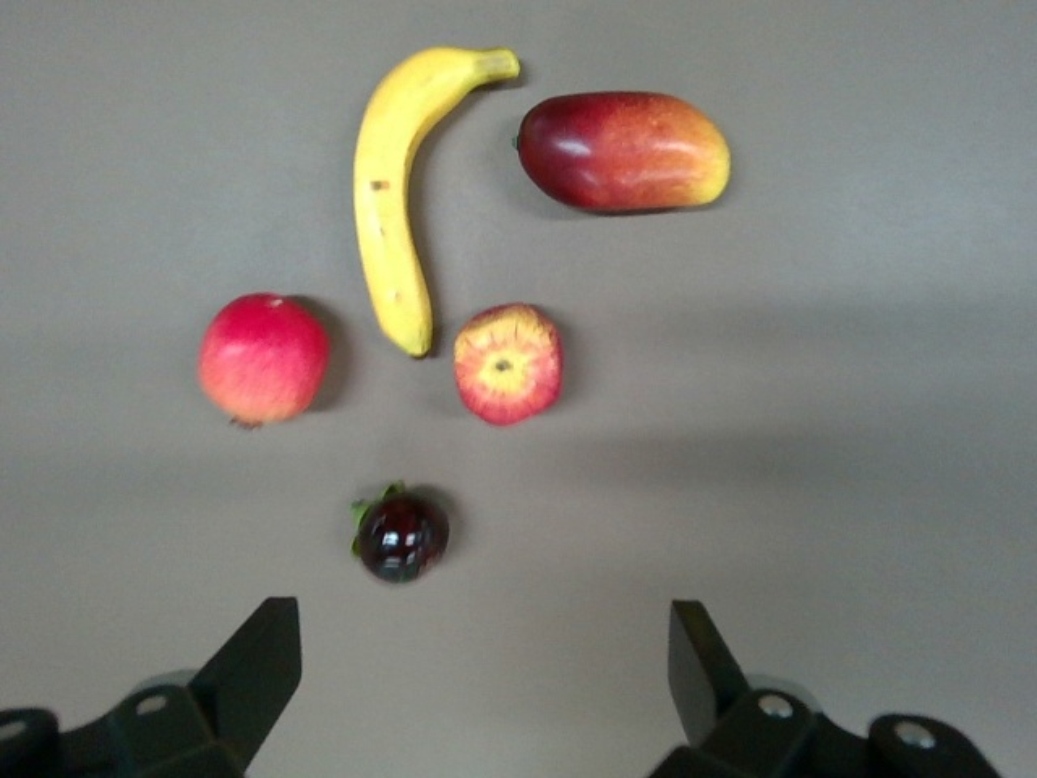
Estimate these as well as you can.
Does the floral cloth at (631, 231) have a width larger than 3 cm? no floral cloth visible
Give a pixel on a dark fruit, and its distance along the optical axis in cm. (401, 535), 40 cm
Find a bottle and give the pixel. not in frame
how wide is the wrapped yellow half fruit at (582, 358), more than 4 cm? not found
